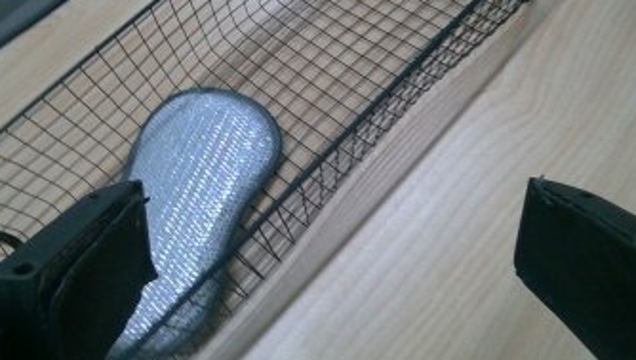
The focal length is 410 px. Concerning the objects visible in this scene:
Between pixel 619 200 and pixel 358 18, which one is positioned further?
pixel 358 18

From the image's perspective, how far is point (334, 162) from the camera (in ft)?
0.871

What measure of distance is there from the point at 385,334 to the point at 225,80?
0.663 ft

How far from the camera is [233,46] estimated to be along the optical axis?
1.019 feet

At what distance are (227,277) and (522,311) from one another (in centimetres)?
16.2

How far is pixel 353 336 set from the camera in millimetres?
226

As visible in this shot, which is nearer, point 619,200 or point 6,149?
point 619,200

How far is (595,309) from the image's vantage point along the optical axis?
0.250 feet

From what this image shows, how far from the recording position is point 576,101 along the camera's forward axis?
26.6 cm

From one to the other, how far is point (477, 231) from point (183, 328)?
0.559ft

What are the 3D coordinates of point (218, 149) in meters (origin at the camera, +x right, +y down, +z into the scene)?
(-0.063, -0.019, 0.256)

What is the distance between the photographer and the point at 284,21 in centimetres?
31.6

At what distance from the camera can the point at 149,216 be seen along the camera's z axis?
24.1 cm

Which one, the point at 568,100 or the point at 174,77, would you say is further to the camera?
the point at 174,77

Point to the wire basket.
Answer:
(417, 88)

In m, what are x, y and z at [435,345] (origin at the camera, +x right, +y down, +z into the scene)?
(0.060, 0.086, 0.220)

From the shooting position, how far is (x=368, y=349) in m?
0.223

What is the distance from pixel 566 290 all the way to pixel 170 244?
0.201 meters
